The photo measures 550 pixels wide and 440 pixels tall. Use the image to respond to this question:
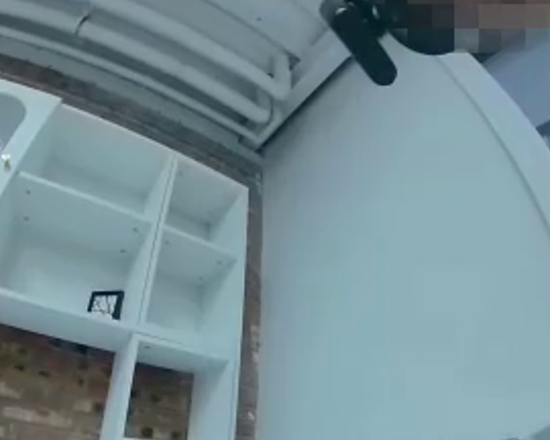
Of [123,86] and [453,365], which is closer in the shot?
[453,365]

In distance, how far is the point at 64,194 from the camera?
0.74 metres

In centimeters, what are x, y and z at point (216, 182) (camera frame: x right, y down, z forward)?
(-21.4, -14.7, 118.8)

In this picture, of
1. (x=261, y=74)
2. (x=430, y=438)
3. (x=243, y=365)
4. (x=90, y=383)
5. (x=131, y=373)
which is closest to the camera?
(x=131, y=373)

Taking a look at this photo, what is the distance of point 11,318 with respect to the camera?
0.58m

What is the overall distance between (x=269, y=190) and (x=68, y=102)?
1.15 m

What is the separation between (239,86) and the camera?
5.931 feet

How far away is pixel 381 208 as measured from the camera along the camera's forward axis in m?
1.19

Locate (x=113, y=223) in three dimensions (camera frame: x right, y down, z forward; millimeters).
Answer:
(-470, -13, 843)

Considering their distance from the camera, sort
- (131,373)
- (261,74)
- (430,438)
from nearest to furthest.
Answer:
(131,373), (430,438), (261,74)

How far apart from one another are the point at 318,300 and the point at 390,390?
45.1 cm

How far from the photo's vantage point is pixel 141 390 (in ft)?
2.69

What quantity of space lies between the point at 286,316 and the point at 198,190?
0.63 m

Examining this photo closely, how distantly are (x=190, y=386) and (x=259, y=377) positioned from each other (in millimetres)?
345

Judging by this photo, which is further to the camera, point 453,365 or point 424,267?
point 424,267

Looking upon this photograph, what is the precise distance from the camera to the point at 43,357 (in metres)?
0.68

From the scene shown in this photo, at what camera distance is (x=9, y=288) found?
67.5cm

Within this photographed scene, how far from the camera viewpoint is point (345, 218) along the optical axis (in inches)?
51.11

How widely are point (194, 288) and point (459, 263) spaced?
0.88 metres

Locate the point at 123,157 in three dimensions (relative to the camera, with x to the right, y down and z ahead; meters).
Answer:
(-0.530, -0.251, 1.063)

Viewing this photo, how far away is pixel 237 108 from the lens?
64.65 inches

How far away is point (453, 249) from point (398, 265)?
0.18m

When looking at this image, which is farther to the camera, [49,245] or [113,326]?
[49,245]
